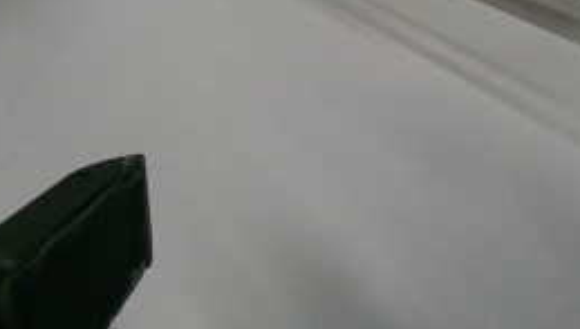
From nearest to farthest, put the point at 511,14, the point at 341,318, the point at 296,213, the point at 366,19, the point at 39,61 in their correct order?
the point at 341,318, the point at 296,213, the point at 511,14, the point at 366,19, the point at 39,61

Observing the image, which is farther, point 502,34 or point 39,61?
point 39,61

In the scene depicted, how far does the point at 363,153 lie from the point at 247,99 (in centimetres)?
6.2

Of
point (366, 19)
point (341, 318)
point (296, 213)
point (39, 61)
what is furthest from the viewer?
point (39, 61)

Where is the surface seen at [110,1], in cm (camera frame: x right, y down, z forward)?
(-10.6, -9.8, 29.3)

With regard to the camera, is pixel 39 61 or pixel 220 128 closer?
pixel 220 128

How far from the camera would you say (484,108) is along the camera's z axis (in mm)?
177

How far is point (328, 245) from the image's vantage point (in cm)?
16.6

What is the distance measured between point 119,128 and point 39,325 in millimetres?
173

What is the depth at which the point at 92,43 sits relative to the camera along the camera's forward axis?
0.895 ft

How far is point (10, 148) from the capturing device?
0.24 meters

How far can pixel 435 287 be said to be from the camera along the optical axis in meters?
0.15

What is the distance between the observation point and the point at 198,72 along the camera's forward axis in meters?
0.23

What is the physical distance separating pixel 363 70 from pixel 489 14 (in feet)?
0.20

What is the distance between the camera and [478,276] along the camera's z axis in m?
0.15

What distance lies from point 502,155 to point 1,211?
0.20 meters

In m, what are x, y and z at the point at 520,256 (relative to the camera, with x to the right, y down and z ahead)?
(0.070, 0.028, 0.144)

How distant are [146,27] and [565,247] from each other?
0.23m

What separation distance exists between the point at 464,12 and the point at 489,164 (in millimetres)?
81

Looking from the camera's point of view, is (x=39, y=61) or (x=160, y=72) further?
(x=39, y=61)

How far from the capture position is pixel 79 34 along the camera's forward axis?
0.923 feet

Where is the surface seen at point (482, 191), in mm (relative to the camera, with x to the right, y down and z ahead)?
(65, 9, 160)

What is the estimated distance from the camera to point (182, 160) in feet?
0.68
